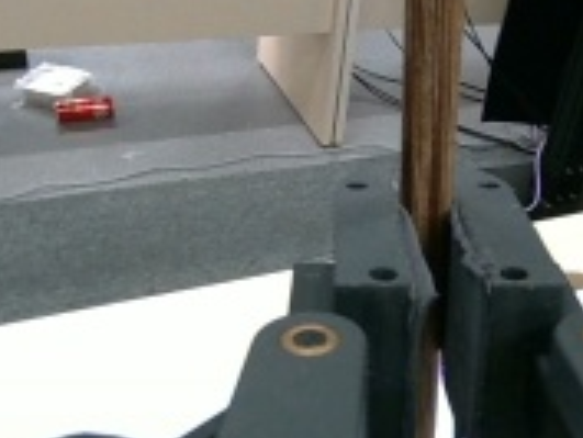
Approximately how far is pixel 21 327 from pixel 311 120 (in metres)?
1.58

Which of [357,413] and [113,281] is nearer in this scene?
[357,413]

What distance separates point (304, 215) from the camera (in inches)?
65.49

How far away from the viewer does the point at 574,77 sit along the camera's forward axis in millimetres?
1516

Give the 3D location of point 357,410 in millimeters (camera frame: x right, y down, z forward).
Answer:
(6, 17, 63)

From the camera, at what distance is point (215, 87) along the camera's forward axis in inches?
85.45

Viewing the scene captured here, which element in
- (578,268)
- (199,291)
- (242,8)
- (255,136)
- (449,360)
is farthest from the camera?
(255,136)

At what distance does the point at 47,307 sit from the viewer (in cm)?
137.3

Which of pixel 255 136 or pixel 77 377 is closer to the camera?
pixel 77 377

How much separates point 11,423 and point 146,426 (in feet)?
0.26

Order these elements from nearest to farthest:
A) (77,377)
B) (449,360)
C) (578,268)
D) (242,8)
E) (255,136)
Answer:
(449,360)
(77,377)
(578,268)
(242,8)
(255,136)

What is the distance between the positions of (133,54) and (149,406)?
207.2cm

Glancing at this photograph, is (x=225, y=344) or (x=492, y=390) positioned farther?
(x=225, y=344)

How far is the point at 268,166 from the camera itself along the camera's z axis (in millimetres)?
1821

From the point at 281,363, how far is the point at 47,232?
61.86 inches

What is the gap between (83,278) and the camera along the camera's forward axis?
1.44 metres

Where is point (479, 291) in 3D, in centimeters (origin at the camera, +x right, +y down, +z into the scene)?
(2.1, 0.8, 7.9)

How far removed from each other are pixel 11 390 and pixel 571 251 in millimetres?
400

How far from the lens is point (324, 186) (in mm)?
1761

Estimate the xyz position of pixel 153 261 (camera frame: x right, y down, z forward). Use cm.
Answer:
(-27.7, 8.5, 149.8)

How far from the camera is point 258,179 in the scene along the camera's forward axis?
1.77 meters

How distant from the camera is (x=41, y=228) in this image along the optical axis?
156.2cm

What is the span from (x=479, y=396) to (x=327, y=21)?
67.05 inches
